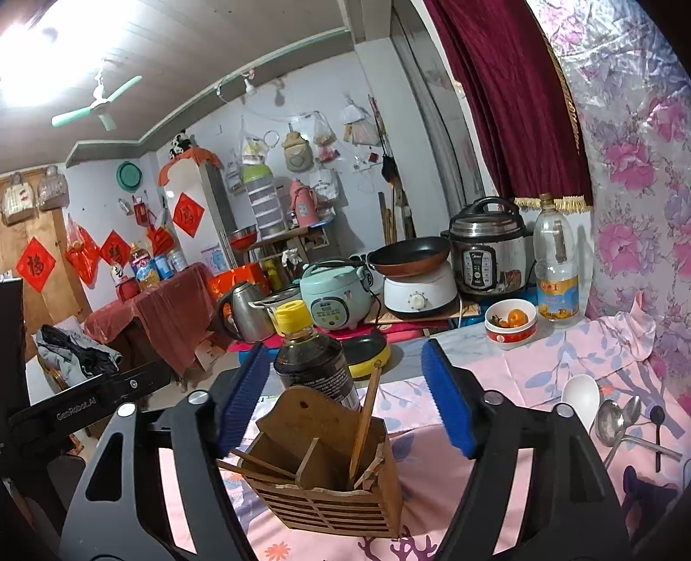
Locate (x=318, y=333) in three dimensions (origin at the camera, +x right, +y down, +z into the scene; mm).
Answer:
(-28, 59, 262)

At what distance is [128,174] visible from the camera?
205.2cm

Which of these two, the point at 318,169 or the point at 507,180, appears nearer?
the point at 507,180

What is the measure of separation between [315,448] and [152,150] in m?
3.407

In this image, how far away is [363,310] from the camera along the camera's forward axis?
82.2 cm

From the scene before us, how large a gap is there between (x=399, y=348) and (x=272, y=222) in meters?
1.664

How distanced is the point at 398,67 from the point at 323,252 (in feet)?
5.511

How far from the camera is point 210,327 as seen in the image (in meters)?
1.899

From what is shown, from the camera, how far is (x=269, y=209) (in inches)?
78.37

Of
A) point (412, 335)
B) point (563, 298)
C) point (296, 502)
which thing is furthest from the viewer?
point (412, 335)

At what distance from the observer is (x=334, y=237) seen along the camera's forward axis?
7.302 feet

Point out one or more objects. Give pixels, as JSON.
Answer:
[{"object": "white spoon", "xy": [580, 398]}, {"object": "wooden utensil holder", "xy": [328, 487]}, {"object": "floral plastic sheet", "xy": [638, 172]}, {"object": "red-and-white bowl", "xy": [510, 324]}, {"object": "black spoon", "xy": [656, 418]}, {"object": "clear bottle", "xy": [554, 268]}]

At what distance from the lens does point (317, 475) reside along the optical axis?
0.670 ft

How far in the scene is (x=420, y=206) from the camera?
79.21 inches

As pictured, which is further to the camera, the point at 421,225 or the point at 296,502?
the point at 421,225

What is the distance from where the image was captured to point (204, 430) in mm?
58

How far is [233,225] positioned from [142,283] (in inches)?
46.85

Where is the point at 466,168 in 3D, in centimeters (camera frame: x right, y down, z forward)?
(95.9, -85.1, 185.0)
